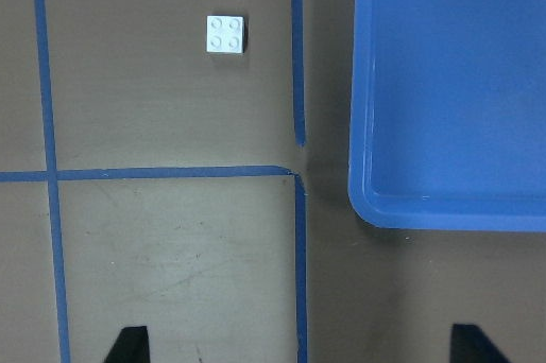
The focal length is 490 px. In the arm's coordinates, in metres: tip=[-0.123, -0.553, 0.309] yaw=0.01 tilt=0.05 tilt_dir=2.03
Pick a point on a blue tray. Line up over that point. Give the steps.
Blue tray: pixel (477, 99)
Spot straight below the gripper: (286, 190)
Offset right in the image ≈ 0.179 m
Offset up in the image ≈ 0.083 m
Image right, in the arm's axes = (cos(yaw), sin(yaw)) = (cos(0.01), sin(0.01)) = (1.000, 0.010)
Image up, in the arm's axes = (-sin(yaw), cos(yaw)) = (-0.010, 1.000)
Move = offset right × image right + offset up × image up = 0.179 × (1.000, 0.010) + 0.083 × (-0.010, 1.000) = (0.178, 0.085) m
Goal = tip + move = (-0.123, -0.553) + (0.178, 0.085) = (0.055, -0.468) m
Length of the move = √(0.178² + 0.085²) = 0.197 m
Lined up to begin with (within 0.02 m)? 0.197 ≥ 0.02, so no
